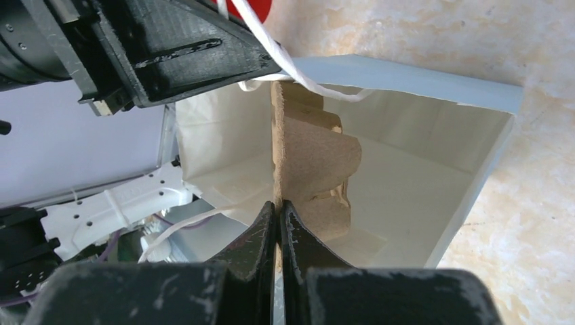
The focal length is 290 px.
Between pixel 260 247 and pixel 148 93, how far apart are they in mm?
123

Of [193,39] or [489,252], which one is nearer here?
[193,39]

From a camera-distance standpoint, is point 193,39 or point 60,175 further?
point 60,175

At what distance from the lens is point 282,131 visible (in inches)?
5.20

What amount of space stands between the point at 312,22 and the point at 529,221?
38.5 cm

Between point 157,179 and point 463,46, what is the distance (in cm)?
45.5

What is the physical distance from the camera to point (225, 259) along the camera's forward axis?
7.6 cm

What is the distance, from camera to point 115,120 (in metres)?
0.685

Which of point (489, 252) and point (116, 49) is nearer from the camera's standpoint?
point (116, 49)

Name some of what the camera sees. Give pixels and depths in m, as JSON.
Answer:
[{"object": "cup carrier", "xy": [315, 169], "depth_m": 0.149}]

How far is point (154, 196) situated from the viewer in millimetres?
446

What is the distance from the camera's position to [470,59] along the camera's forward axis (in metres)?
0.328

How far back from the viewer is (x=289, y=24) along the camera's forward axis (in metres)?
0.470

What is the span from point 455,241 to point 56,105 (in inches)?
29.22

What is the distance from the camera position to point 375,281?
3.2 centimetres

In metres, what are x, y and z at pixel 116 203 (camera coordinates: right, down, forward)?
(-0.248, 0.056, 0.420)

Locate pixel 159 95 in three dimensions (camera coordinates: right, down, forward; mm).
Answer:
(-75, -41, 170)

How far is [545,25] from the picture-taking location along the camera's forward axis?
284 mm
